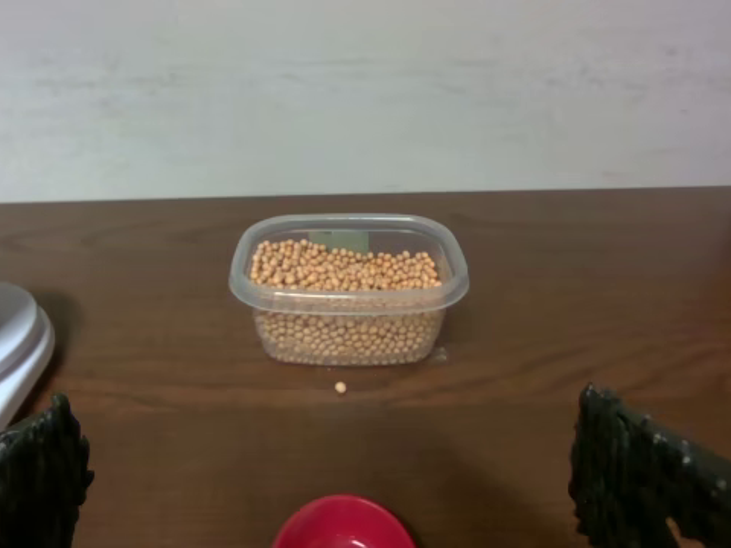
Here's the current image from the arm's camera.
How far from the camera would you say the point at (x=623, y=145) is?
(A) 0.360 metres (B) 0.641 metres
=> (B)
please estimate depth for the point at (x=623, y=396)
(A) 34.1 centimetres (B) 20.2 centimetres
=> (A)
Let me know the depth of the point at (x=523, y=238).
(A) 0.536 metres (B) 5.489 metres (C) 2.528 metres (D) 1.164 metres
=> (A)
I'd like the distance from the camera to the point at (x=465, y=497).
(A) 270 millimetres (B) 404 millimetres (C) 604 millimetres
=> (A)
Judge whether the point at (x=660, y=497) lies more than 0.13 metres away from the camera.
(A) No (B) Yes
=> (A)
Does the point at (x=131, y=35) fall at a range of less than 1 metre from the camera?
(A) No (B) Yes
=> (B)
